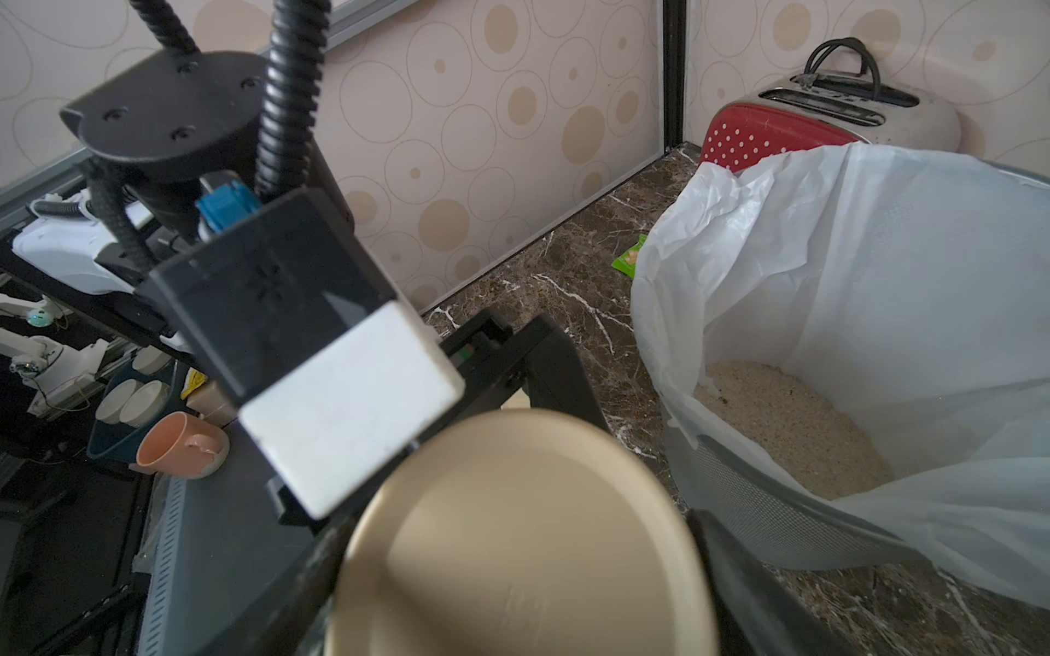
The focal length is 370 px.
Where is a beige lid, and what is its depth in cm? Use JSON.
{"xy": [523, 545], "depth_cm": 7.7}
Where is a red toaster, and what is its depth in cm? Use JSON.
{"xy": [833, 107], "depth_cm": 45.0}
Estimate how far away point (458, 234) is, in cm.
75.4
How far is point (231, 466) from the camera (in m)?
0.664
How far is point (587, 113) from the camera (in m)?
0.737
